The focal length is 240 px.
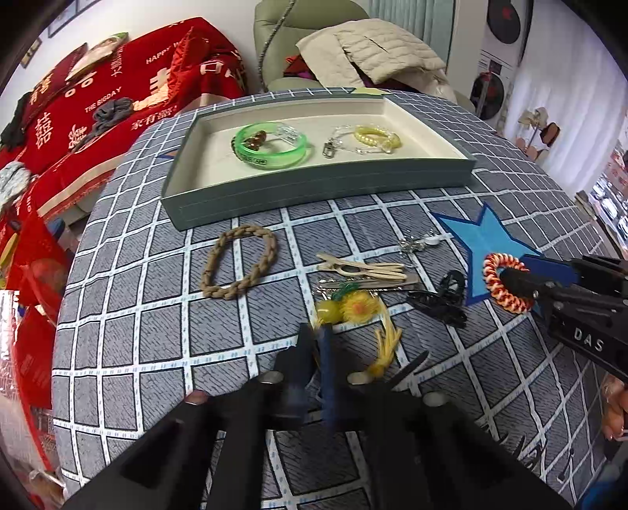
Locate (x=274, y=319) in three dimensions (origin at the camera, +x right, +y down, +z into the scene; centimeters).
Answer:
(-2.4, 2.9, 13.5)

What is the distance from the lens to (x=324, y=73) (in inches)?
23.78

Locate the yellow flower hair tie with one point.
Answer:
[355, 308]

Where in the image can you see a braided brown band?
[239,267]

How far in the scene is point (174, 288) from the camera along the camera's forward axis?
0.145 metres

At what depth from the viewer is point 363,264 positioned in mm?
149

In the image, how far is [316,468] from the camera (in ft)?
0.287

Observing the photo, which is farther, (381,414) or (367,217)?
(367,217)

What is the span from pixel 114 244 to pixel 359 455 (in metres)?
0.253

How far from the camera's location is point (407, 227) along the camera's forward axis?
0.178 m

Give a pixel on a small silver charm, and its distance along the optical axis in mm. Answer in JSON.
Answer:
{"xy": [418, 243], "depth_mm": 166}

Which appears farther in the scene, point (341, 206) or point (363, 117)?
point (363, 117)

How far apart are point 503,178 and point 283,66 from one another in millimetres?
1080

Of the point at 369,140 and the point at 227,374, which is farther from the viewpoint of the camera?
the point at 369,140

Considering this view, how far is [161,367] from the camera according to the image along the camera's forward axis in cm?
11.3

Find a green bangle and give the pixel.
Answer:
[271, 151]

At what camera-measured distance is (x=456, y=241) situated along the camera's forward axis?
0.171m

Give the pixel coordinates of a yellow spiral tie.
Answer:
(376, 137)

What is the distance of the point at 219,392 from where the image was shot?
109mm

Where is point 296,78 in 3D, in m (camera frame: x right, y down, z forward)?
(-0.074, -0.701, 0.690)

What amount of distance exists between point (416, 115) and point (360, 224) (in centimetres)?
21.5

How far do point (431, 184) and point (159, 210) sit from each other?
0.858ft

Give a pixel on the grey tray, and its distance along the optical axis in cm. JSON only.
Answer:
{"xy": [314, 188], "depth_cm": 18.0}
